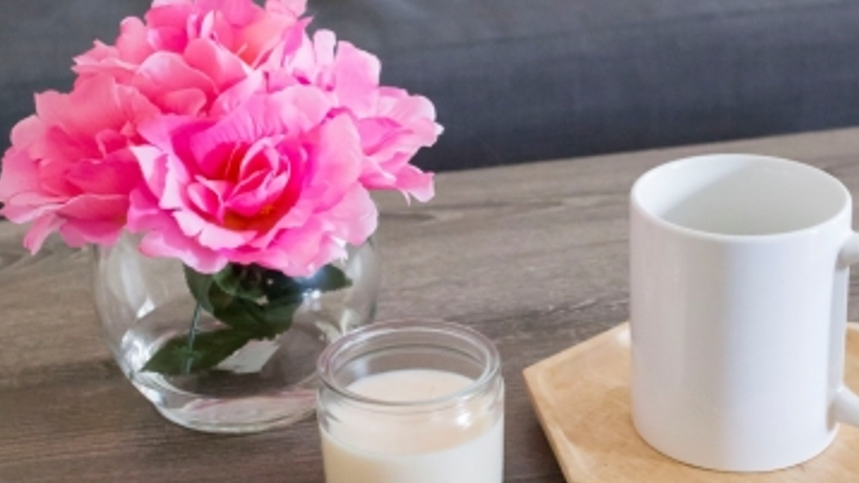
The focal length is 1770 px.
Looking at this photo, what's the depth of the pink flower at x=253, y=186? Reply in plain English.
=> The pink flower at x=253, y=186 lies at roughly 64.2 centimetres from the camera.
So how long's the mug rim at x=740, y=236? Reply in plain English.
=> The estimate for the length of the mug rim at x=740, y=236 is 8.3 centimetres.
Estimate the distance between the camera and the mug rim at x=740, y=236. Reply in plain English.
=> Seen from the camera, the mug rim at x=740, y=236 lies at a depth of 65.0 centimetres.
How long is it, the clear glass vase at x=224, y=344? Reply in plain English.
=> The overall length of the clear glass vase at x=224, y=344 works out to 10.9 centimetres.
